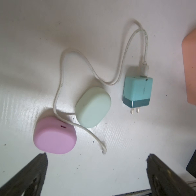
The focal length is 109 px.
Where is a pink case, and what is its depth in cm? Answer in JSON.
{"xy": [54, 137], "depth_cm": 14.2}
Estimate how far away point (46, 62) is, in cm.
13.4
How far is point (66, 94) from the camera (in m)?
0.156
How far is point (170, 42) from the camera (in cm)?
19.4
